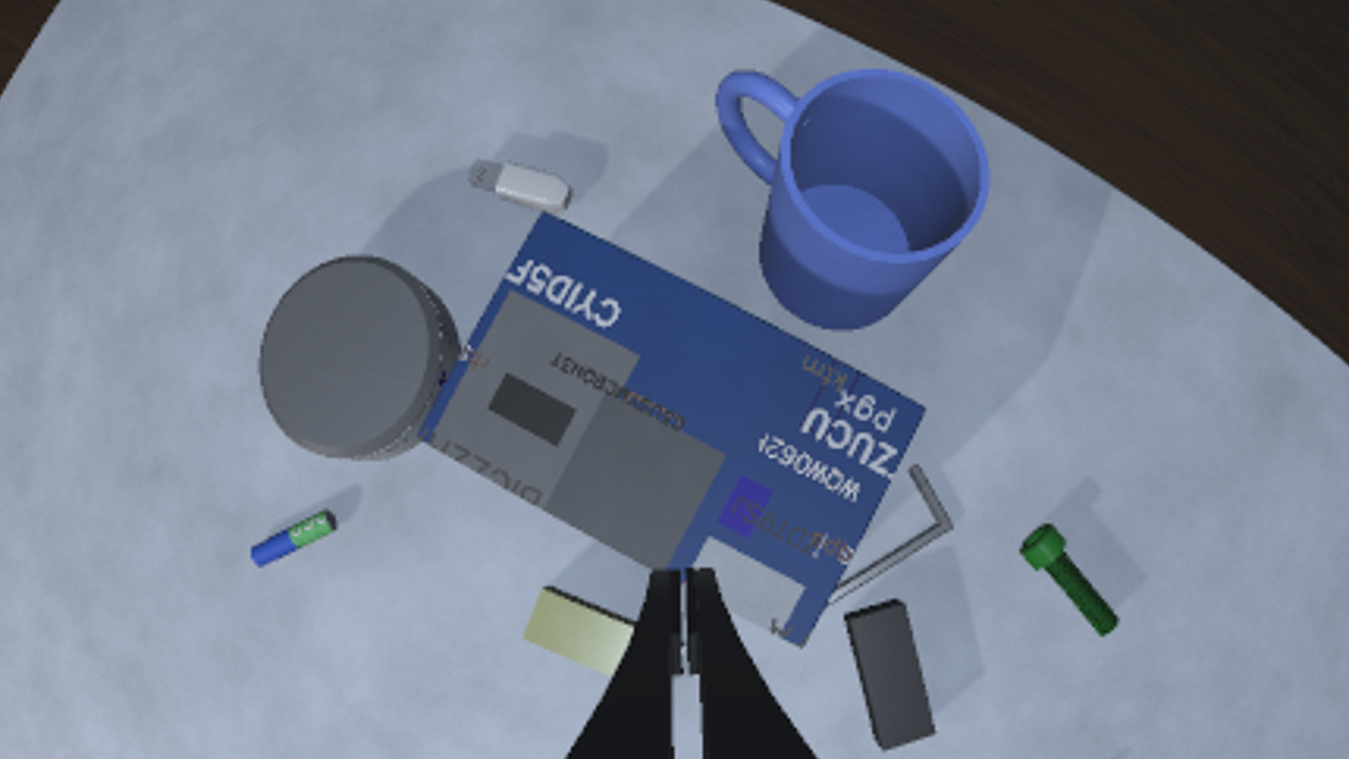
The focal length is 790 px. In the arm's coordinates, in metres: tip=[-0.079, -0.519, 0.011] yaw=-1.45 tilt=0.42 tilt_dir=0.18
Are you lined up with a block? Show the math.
Block: pixel (578, 631)
Going straight down, the gripper lands at: (690, 554)
Error right in the picture: about -0.046 m
Error up in the picture: about -0.034 m
Picture right, in the arm's axes = (cos(yaw), sin(yaw)) = (cos(-1.45), sin(-1.45)) = (0.121, -0.993)
Picture up, in the arm's axes = (-sin(yaw), cos(yaw)) = (0.993, 0.121)
Move = error right * picture right + error up * picture up = -0.046 * (0.121, -0.993) + (-0.034) * (0.993, 0.121) = (-0.039, 0.042) m
Target = tip + move = (-0.079, -0.519) + (-0.039, 0.042) = (-0.118, -0.477) m
Distance to move = sqrt((-0.039)^2 + 0.042^2) = 0.057 m
Lined up (within 0.02 m)? 0.057 >= 0.02, so no
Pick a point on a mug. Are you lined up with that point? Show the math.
Mug: pixel (861, 183)
Going straight down, the gripper lands at: (690, 554)
Error right in the picture: about 0.078 m
Error up in the picture: about 0.149 m
Picture right, in the arm's axes = (cos(yaw), sin(yaw)) = (cos(-1.45), sin(-1.45)) = (0.121, -0.993)
Picture up, in the arm's axes = (-sin(yaw), cos(yaw)) = (0.993, 0.121)
Move = error right * picture right + error up * picture up = 0.078 * (0.121, -0.993) + 0.149 * (0.993, 0.121) = (0.157, -0.059) m
Target = tip + move = (-0.079, -0.519) + (0.157, -0.059) = (0.078, -0.578) m
Distance to move = sqrt(0.157^2 + (-0.059)^2) = 0.168 m
Lined up (within 0.02 m)? 0.168 >= 0.02, so no
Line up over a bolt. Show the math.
Bolt: pixel (1068, 578)
Going straight down, the gripper lands at: (690, 554)
Error right in the picture: about 0.159 m
Error up in the picture: about -0.024 m
Picture right, in the arm's axes = (cos(yaw), sin(yaw)) = (cos(-1.45), sin(-1.45)) = (0.121, -0.993)
Picture up, in the arm's axes = (-sin(yaw), cos(yaw)) = (0.993, 0.121)
Move = error right * picture right + error up * picture up = 0.159 * (0.121, -0.993) + (-0.024) * (0.993, 0.121) = (-0.005, -0.161) m
Target = tip + move = (-0.079, -0.519) + (-0.005, -0.161) = (-0.084, -0.680) m
Distance to move = sqrt((-0.005)^2 + (-0.161)^2) = 0.161 m
Lined up before moving (within 0.02 m)? 0.161 >= 0.02, so no
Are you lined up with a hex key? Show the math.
Hex key: pixel (908, 547)
Going straight down, the gripper lands at: (690, 554)
Error right in the picture: about 0.089 m
Error up in the picture: about -0.007 m
Picture right, in the arm's axes = (cos(yaw), sin(yaw)) = (cos(-1.45), sin(-1.45)) = (0.121, -0.993)
Picture up, in the arm's axes = (-sin(yaw), cos(yaw)) = (0.993, 0.121)
Move = error right * picture right + error up * picture up = 0.089 * (0.121, -0.993) + (-0.007) * (0.993, 0.121) = (0.004, -0.089) m
Target = tip + move = (-0.079, -0.519) + (0.004, -0.089) = (-0.075, -0.608) m
Distance to move = sqrt(0.004^2 + (-0.089)^2) = 0.089 m
Lined up (within 0.02 m)? 0.089 >= 0.02, so no
